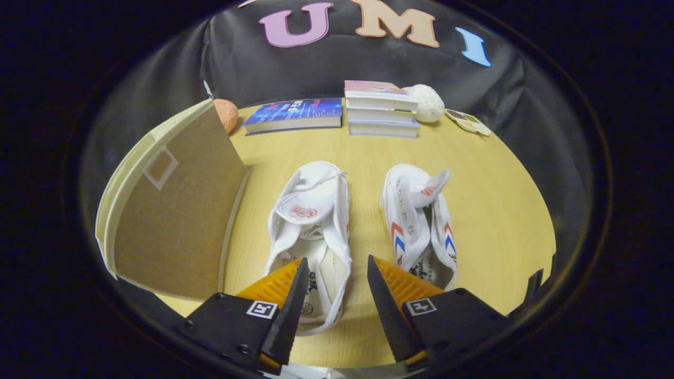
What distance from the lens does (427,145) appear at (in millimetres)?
351

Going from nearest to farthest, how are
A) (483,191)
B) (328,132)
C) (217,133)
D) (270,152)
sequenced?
(217,133)
(483,191)
(270,152)
(328,132)

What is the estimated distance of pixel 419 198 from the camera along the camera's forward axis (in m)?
0.156

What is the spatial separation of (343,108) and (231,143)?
0.347m

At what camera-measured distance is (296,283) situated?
3.88 inches

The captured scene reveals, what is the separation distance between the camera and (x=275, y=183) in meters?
0.278

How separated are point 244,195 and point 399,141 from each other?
0.341m

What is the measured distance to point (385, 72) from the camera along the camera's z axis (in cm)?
50.5

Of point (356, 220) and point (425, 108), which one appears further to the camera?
point (425, 108)

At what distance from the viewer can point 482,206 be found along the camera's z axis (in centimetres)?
22.2

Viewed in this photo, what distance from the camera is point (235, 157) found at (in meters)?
0.245

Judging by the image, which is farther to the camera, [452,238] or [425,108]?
[425,108]

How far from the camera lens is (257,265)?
0.598ft

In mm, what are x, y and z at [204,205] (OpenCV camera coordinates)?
(-167, 13, 163)

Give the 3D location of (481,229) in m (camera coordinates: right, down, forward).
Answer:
(0.213, 0.059, 0.193)

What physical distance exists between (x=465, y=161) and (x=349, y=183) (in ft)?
0.904

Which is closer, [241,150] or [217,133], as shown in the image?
[217,133]

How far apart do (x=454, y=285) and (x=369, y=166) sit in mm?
256

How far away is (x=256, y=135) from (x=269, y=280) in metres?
0.415

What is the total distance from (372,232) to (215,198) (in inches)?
8.48

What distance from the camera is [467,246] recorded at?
0.589 feet

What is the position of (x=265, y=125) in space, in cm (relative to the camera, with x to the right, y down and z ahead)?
(-19.1, -20.6, 37.3)

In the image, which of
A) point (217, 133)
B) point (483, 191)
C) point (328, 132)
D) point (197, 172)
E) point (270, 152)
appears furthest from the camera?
point (328, 132)
